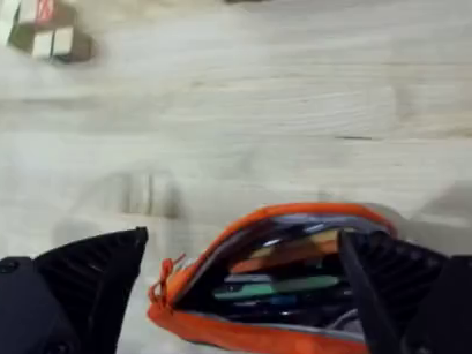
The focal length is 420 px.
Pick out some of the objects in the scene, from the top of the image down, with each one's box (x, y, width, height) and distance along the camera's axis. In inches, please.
1. small wooden block: [52, 27, 40, 36], 19.2 in
2. small wooden block: [32, 30, 22, 29], 20.0 in

